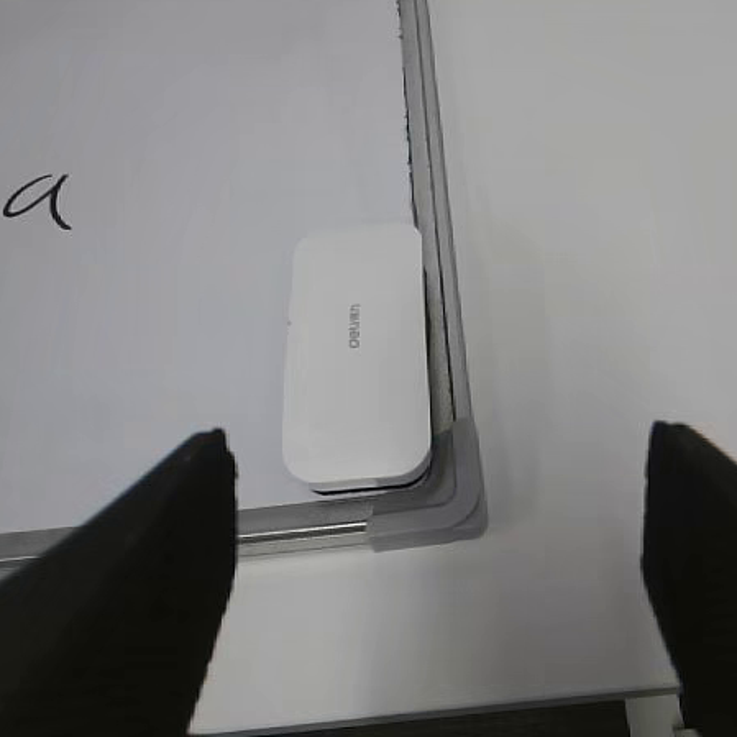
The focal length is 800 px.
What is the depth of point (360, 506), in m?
0.33
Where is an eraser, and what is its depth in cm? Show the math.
Position in the image: (355, 358)
Edge pixels: (285, 362), (428, 356)
Size in pixels = sqrt((428 - 285)^2 + (362 - 356)^2) = 143 px
Real size ≈ 6.1 cm
Distance from the camera = focal length * real size / size in pixels = 800 * 6.1 / 143 = 34.1 cm
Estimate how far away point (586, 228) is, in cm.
41.0
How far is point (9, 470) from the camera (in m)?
0.35
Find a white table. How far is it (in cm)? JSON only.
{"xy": [686, 196], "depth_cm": 41.7}
